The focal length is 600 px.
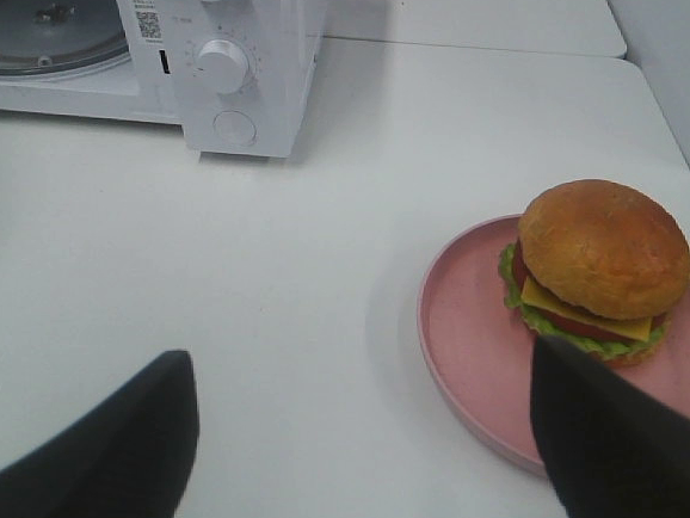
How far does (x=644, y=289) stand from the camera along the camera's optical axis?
1.156ft

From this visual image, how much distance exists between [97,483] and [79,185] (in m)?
0.491

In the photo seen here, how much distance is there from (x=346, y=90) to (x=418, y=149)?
0.391 ft

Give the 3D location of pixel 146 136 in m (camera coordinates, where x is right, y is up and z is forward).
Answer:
(-0.187, 0.116, 0.564)

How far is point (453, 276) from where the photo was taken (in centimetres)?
44.7

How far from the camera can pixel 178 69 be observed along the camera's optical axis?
18.09 inches

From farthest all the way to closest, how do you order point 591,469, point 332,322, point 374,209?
point 374,209 → point 332,322 → point 591,469

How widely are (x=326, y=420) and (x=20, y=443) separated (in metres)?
0.182

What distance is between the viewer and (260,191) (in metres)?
0.519

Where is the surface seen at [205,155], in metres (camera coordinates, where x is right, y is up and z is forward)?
(-0.128, 0.095, 0.548)

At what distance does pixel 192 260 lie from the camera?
1.528ft

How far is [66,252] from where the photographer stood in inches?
18.42

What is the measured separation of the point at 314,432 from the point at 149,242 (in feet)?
0.677

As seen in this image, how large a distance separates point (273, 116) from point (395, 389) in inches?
9.50

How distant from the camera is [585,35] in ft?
2.339

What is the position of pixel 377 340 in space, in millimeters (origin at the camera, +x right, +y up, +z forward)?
(23, -57, 422)

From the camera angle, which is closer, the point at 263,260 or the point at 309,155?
the point at 263,260

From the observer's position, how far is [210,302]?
44.0 cm

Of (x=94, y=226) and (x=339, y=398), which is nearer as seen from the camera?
(x=339, y=398)

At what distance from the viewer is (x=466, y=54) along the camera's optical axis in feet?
2.223

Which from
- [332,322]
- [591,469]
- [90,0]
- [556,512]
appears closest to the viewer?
[591,469]

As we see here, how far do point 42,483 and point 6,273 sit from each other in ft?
1.429
